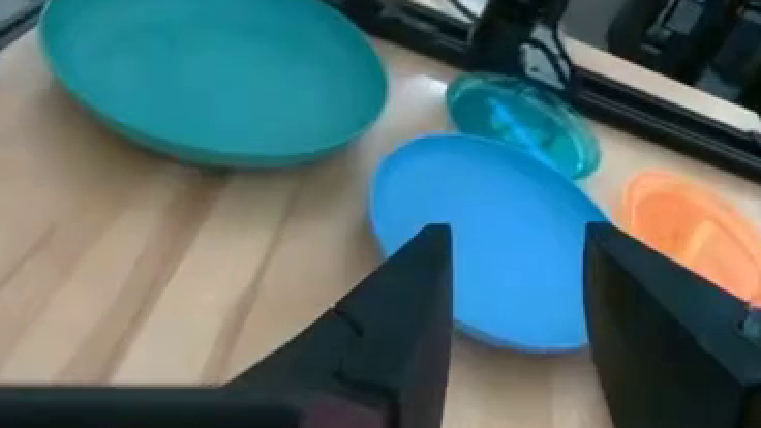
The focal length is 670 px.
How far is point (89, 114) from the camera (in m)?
0.404
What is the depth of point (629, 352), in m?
0.083
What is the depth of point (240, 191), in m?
0.433
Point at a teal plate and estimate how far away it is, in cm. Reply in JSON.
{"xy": [224, 69], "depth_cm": 51.8}
